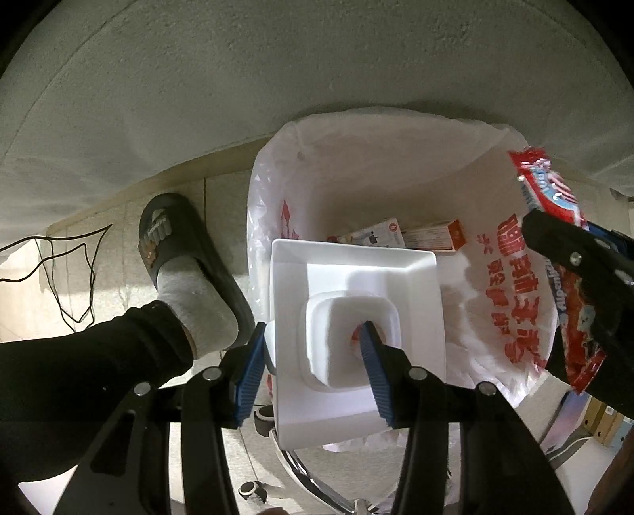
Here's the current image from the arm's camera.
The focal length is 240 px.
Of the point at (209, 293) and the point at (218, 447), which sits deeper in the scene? point at (209, 293)
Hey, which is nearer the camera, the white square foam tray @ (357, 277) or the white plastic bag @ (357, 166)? white square foam tray
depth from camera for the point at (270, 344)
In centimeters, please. 10.4
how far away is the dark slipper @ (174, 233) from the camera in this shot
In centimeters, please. 29.0
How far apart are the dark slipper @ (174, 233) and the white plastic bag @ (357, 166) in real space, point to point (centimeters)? 25.3
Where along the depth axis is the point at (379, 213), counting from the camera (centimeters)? 27.4
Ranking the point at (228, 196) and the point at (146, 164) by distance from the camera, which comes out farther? point at (228, 196)
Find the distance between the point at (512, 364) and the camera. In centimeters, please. 14.8
